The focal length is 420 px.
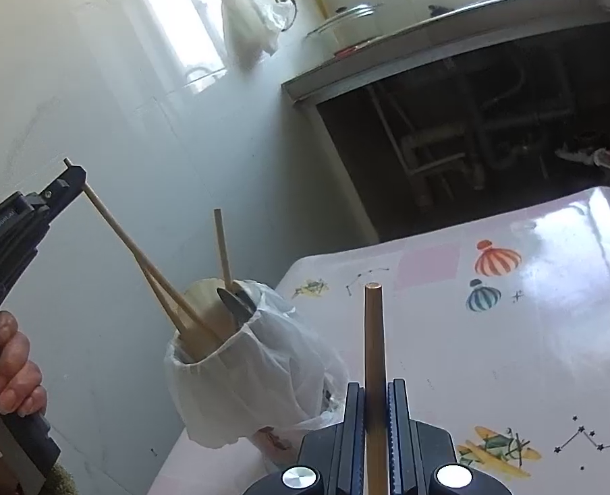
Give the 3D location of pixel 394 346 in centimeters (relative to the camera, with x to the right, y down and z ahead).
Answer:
(9.9, 11.1, 44.8)

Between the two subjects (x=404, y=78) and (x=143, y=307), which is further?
(x=404, y=78)

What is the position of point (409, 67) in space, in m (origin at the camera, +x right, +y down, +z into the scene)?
(0.272, -0.513, 1.066)

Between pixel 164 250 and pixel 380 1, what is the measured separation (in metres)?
1.285

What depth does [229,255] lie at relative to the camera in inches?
38.29

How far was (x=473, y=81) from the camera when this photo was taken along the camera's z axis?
1.261m

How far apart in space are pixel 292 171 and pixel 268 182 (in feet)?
0.400

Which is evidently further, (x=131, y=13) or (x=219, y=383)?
(x=131, y=13)

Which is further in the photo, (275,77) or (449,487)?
(275,77)

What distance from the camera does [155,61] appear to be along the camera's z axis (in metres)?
0.872

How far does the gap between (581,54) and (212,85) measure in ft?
3.629

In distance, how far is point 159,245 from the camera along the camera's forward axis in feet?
2.708

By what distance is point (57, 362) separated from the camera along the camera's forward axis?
0.603 metres

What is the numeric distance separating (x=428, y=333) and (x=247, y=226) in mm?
685

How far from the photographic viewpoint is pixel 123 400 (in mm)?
686

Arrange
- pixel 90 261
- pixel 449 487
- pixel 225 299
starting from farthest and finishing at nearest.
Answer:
1. pixel 90 261
2. pixel 225 299
3. pixel 449 487

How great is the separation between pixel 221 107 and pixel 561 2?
89.3cm

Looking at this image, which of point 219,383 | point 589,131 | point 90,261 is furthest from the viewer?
point 589,131

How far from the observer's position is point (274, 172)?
45.44 inches

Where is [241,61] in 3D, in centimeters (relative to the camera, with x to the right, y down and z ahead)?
(-19.9, -53.7, 110.9)

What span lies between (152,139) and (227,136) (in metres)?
0.227

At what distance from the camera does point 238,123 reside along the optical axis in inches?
41.93

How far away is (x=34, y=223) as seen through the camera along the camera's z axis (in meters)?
0.254
